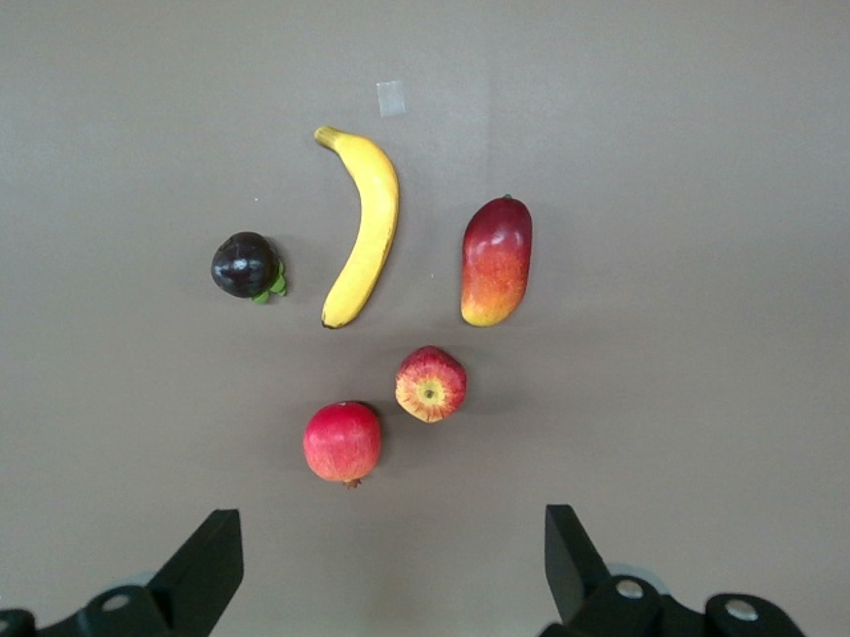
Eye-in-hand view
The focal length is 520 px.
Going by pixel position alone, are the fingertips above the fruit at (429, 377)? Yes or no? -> no
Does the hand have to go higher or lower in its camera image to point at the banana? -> up
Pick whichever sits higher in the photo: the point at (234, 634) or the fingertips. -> the fingertips
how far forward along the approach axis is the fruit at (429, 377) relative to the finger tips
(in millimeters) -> ~314 mm
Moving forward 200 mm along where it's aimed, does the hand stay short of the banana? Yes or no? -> yes
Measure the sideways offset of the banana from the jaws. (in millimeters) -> left 44 mm
